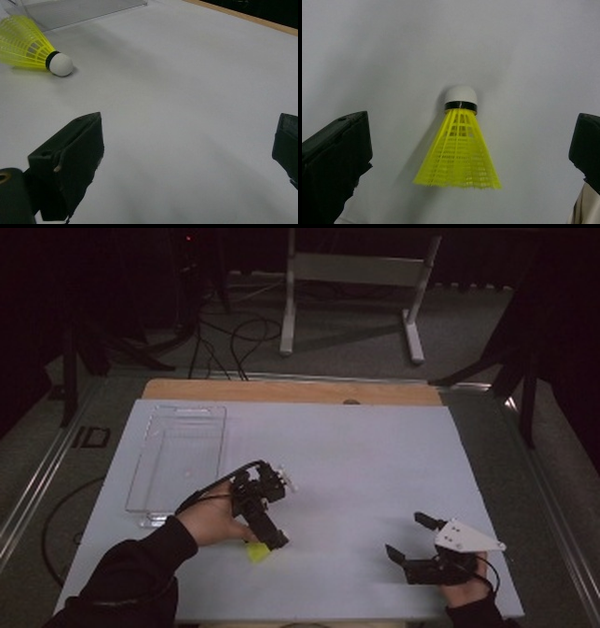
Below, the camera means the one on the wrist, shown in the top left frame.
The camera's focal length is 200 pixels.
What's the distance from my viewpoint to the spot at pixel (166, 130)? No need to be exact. 19 centimetres
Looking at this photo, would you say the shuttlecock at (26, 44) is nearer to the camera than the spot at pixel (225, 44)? yes
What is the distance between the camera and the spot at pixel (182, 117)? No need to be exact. 21 centimetres
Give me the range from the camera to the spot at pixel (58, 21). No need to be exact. 39 centimetres
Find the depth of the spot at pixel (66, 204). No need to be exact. 7 centimetres
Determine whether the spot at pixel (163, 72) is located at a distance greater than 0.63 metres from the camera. no
